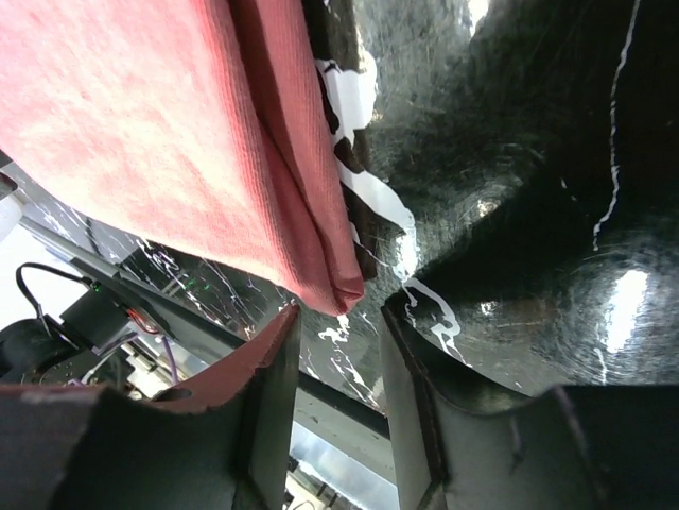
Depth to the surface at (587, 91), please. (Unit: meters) approximately 0.062m
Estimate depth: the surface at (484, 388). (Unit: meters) approximately 0.075m
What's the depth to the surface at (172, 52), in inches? approximately 3.7in
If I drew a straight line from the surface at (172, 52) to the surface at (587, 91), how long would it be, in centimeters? approximately 8.4cm
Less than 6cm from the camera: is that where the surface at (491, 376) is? no
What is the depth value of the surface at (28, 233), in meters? approximately 0.690m
